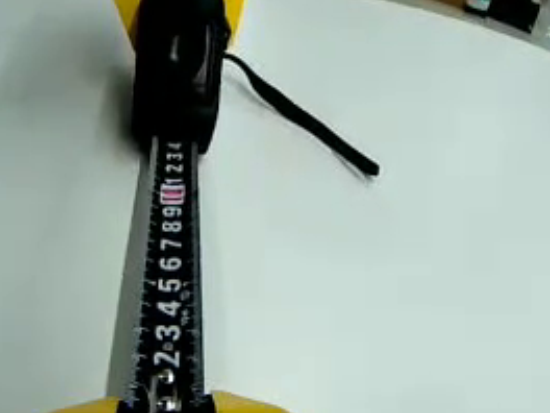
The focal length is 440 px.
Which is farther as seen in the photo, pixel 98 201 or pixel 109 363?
pixel 98 201

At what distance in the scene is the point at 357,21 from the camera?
50.2cm

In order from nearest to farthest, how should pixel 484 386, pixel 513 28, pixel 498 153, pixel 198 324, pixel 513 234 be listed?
pixel 198 324
pixel 484 386
pixel 513 234
pixel 498 153
pixel 513 28

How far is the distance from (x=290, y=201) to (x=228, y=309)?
7.8cm

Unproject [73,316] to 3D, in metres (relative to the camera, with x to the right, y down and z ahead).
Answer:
(-0.077, 0.044, 0.157)

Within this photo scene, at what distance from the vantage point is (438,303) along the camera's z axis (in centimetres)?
20.6

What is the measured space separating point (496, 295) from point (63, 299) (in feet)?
0.71

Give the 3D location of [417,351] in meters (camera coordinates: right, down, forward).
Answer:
(0.066, 0.064, 0.184)

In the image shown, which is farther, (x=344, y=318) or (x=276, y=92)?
(x=276, y=92)

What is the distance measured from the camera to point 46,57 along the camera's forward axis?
30.1cm

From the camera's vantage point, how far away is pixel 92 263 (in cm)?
17.8

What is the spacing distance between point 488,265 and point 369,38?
1.029ft

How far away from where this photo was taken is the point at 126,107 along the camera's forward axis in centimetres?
26.9

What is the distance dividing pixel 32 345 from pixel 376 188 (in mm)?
203

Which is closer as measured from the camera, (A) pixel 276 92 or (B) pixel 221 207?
(B) pixel 221 207

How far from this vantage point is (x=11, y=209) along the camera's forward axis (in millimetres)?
186

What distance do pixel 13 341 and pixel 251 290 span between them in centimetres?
10.1

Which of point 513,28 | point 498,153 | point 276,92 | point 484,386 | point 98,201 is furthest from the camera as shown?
point 513,28

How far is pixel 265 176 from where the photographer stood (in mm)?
246

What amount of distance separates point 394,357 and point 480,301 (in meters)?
0.07

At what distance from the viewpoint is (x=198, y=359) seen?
0.13 metres

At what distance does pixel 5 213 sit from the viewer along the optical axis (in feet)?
0.60

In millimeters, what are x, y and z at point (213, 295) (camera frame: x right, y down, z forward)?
(-25, 37, 182)
